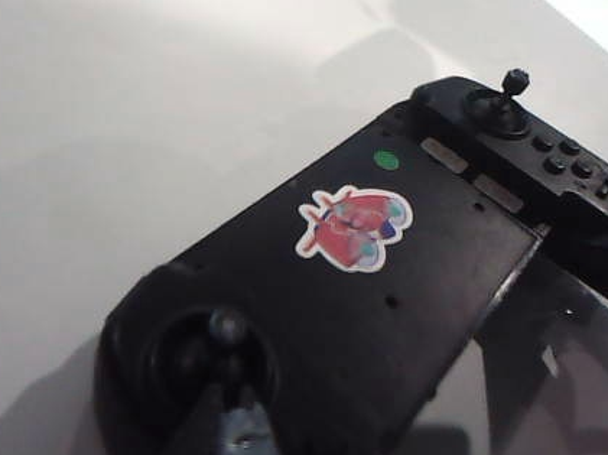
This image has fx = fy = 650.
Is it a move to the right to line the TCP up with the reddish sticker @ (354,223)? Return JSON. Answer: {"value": true}
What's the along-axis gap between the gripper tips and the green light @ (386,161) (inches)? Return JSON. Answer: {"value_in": 6.0}
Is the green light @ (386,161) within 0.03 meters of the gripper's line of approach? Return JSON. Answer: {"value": false}
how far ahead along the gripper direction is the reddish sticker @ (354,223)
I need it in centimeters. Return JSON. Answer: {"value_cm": 12.0}
